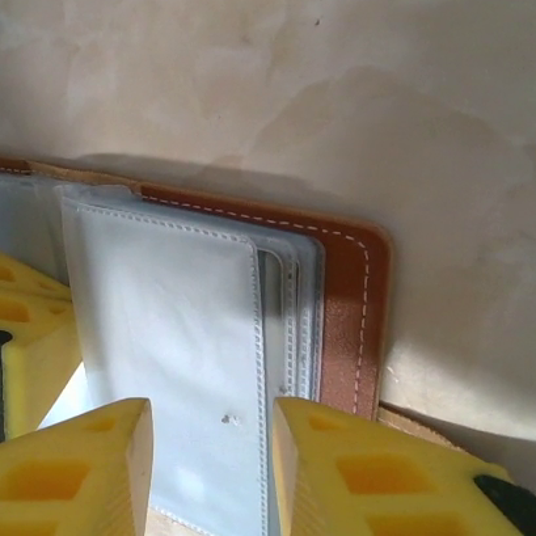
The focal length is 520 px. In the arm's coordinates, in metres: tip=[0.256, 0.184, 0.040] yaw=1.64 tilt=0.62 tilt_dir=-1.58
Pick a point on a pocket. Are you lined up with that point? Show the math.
Pocket: pixel (171, 353)
Spot straight below the gripper: (272, 359)
Offset right in the image ≈ -0.026 m
Offset up in the image ≈ -0.008 m
Image right, in the arm's axes = (cos(yaw), sin(yaw)) = (cos(1.64), sin(1.64)) = (-0.069, 0.998)
Image up, in the arm's axes = (-sin(yaw), cos(yaw)) = (-0.998, -0.069)
Move = offset right · image right + offset up · image up = -0.026 · (-0.069, 0.998) + (-0.008) · (-0.998, -0.069) = (0.010, -0.025) m
New position = tip + move = (0.256, 0.184) + (0.010, -0.025) = (0.266, 0.159) m
Length of the move = √(0.010² + (-0.025)²) = 0.027 m
Lined up (within 0.02 m)? 0.027 ≥ 0.02, so no
